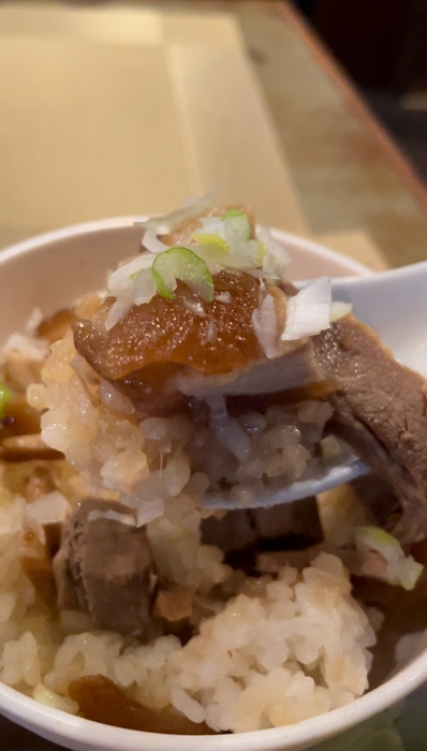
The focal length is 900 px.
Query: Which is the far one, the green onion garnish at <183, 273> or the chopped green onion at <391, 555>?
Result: The chopped green onion sits farther back.
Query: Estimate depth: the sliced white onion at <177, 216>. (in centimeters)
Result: 22.9 cm from the camera.
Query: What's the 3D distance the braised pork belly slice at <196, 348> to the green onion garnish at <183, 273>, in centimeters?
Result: ~1.7 cm
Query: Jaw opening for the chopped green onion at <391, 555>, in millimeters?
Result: Maybe 9 mm.
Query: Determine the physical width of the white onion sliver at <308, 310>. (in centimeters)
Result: I'd estimate 1.0 cm.
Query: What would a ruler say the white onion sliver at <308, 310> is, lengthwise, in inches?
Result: Around 0.6 in, longest side.
